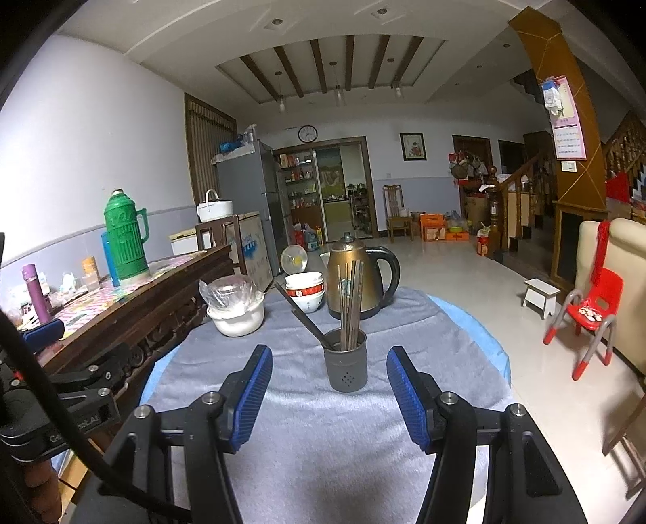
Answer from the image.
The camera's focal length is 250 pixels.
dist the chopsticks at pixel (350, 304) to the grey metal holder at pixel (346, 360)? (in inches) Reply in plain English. The straight-line distance between the chopsticks at pixel (350, 304) and the grey metal holder at pixel (346, 360) is 4.2 inches.
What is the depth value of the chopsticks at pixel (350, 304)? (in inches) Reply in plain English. The depth of the chopsticks at pixel (350, 304) is 18.2 inches.
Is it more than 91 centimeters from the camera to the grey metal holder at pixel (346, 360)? Nope.
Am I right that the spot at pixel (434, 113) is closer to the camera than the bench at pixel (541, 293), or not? Nope.
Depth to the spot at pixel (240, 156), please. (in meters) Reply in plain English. In camera coordinates, the spot at pixel (240, 156) has a depth of 2.727 meters.
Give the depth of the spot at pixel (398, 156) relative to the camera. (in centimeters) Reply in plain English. From the lens, the spot at pixel (398, 156) is about 421.4 centimeters away.
